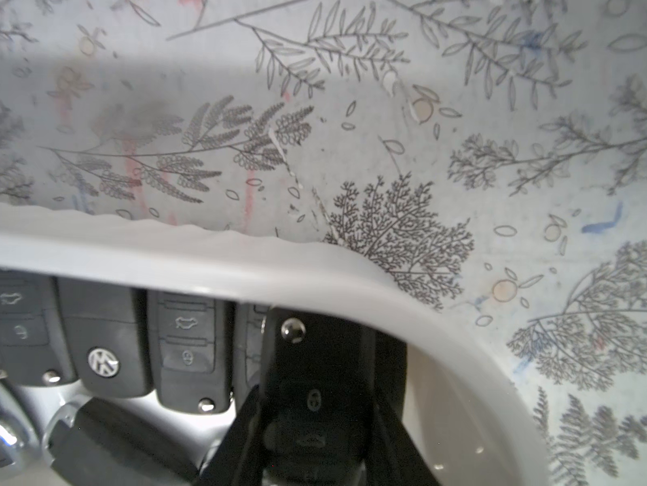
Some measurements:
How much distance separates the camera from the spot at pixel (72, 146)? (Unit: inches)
4.2 in

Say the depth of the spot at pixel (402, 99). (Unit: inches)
3.8 in

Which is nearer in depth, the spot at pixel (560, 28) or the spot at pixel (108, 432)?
the spot at pixel (560, 28)

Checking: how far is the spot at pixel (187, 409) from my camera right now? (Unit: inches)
4.3 in

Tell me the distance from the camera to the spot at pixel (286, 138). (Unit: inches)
4.0 in

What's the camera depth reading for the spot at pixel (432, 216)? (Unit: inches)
4.1 in

